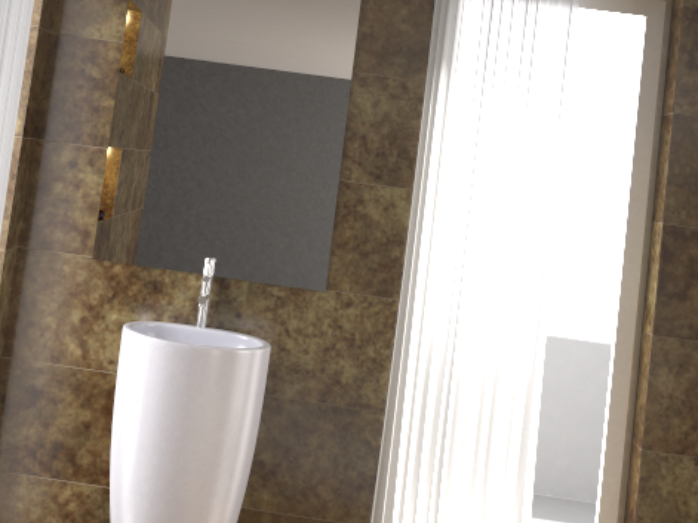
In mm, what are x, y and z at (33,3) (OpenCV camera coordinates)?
(-913, -735, 3599)

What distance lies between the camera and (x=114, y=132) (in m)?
4.19

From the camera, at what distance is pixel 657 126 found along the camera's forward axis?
4409 millimetres

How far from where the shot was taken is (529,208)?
4.25 m

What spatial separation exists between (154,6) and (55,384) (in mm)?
1274

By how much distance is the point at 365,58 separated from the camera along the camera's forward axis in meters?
4.22

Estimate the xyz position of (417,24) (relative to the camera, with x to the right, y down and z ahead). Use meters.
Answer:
(0.23, -0.78, 4.22)

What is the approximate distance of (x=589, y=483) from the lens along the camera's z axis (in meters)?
7.00

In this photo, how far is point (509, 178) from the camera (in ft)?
14.0

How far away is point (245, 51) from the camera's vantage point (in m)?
4.19

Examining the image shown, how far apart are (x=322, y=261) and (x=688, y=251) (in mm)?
1177

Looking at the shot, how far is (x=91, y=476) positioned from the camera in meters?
4.27

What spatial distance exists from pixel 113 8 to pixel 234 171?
68 centimetres

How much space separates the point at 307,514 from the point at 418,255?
2.93 ft

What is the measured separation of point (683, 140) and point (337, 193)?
1.14m

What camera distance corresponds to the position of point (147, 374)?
3845mm

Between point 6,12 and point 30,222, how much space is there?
1081 mm

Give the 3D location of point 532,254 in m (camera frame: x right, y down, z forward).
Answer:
(0.59, -0.03, 4.29)
